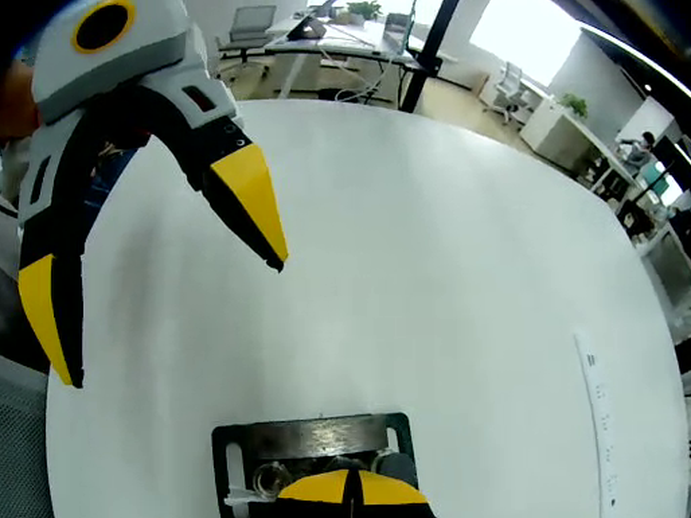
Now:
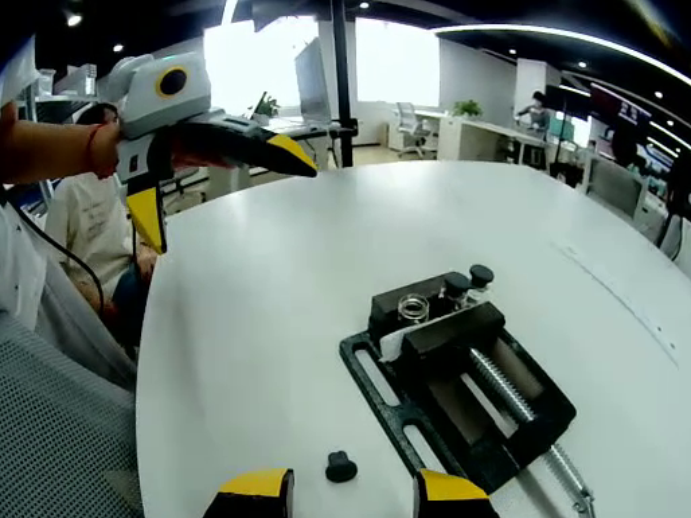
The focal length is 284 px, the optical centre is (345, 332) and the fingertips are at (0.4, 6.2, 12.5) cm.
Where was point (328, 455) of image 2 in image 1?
out of view
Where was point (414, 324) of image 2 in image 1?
[261, 498]
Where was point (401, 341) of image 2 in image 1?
[247, 507]
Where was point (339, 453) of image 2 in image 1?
out of view
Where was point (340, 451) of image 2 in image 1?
out of view
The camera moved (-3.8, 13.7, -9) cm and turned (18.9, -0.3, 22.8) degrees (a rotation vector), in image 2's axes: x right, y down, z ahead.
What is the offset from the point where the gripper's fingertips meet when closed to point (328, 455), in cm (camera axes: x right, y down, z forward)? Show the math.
Same point in image 1: out of view, so can't triangulate
Depth by eye: about 16.2 cm
Right of the camera: about -1.0 cm
Down from the camera: about 7.5 cm
From the fingertips = (right, down, depth) - fingertips = (-1.0, 7.5, 16.2) - (0.4, 6.2, 12.5) = (-1.4, 1.3, 3.7) cm
Is that point where the fingertips would close? no
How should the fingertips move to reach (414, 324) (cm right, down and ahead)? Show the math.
Same point in image 1: (261, 498)
Lens distortion: too large to triangulate
Depth by eye: about 18.1 cm
Right of the camera = (x - centre x) * depth / focal length = (414 - 345) * 18.1 / 284 = 4.4 cm
Down from the camera = (y - centre y) * depth / focal length = (324 - 332) * 18.1 / 284 = -0.5 cm
From the fingertips = (right, down, depth) - fingertips = (4.4, -0.5, 18.1) - (0.4, 6.2, 12.5) = (4.0, -6.7, 5.6) cm
Is that point where the fingertips would close? no
